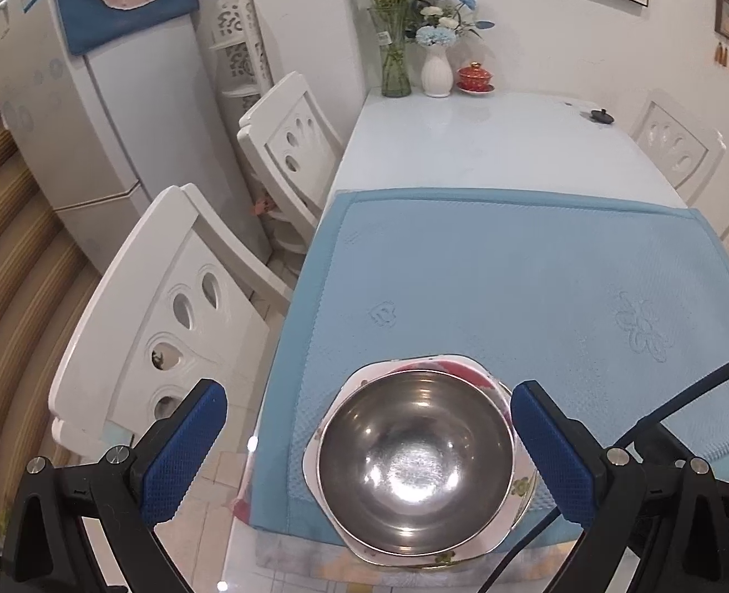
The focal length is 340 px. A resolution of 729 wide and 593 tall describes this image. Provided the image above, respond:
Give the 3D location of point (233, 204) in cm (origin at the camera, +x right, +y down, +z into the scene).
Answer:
(-51.2, -35.4, 122.3)

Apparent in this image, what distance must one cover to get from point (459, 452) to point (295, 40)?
950mm

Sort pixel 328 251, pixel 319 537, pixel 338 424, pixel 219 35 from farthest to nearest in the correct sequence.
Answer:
pixel 219 35, pixel 328 251, pixel 319 537, pixel 338 424

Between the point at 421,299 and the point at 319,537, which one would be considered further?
the point at 421,299

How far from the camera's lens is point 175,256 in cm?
37.1

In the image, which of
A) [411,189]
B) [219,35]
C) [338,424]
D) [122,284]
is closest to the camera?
[338,424]

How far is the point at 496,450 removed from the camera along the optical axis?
182 millimetres

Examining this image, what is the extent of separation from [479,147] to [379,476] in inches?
25.68

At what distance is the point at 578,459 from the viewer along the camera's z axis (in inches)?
2.57

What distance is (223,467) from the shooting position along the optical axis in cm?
36.4

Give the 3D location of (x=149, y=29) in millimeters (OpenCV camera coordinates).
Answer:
(-609, -742, 583)

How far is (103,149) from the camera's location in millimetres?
594

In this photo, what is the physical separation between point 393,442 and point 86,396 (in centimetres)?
27.4

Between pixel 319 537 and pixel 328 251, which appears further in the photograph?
pixel 328 251

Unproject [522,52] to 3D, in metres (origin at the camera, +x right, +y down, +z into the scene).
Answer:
(0.480, -0.734, 0.752)

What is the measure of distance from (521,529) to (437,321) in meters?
0.25

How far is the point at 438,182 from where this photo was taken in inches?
22.38

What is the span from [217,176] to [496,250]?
1.03m

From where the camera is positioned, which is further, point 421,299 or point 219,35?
point 219,35

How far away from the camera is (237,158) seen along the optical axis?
118.2cm

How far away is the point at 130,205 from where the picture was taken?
0.75 m

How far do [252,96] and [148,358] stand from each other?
0.92 meters

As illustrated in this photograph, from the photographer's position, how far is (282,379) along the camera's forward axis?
357 mm
